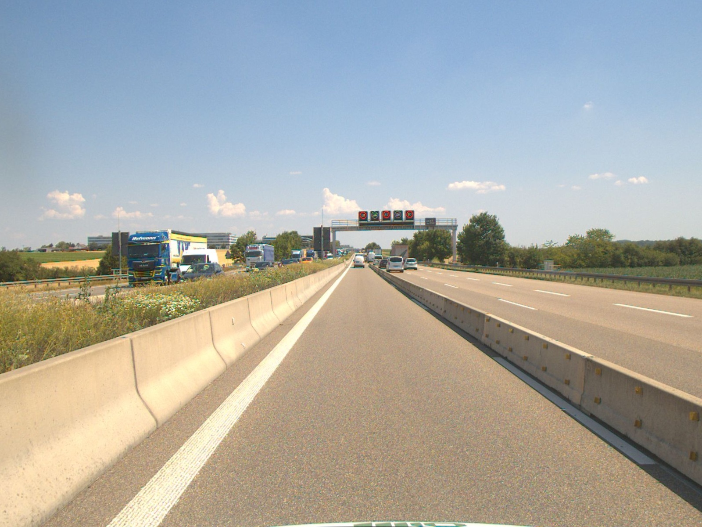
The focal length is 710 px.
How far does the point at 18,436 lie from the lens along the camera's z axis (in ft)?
13.8

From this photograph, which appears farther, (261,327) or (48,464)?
(261,327)

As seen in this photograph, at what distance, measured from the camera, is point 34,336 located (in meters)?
6.18

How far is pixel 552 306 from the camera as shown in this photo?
78.2 ft

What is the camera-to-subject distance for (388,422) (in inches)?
268

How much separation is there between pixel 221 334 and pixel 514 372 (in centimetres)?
426

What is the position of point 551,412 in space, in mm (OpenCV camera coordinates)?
(2076, 1466, 7293)

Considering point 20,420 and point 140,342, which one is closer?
point 20,420

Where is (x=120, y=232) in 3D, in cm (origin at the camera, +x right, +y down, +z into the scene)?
(-2484, -316, 7707)

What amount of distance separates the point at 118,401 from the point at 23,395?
5.19 feet

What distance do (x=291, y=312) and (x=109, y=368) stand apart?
1395 centimetres

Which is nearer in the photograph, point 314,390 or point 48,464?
point 48,464

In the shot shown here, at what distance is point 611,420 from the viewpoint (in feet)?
21.7

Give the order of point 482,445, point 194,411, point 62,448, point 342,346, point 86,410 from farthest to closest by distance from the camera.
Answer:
point 342,346, point 194,411, point 482,445, point 86,410, point 62,448

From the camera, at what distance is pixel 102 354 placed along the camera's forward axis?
224 inches

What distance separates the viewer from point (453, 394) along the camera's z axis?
323 inches

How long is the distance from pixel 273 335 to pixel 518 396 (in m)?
7.23

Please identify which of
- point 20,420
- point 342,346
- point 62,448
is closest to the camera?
point 20,420

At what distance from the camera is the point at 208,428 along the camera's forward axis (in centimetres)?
655

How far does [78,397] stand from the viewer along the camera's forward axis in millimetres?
5168

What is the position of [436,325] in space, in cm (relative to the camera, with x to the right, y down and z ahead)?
(206, 141, 1703)

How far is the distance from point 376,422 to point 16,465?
136 inches

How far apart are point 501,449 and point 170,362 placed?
3665 millimetres
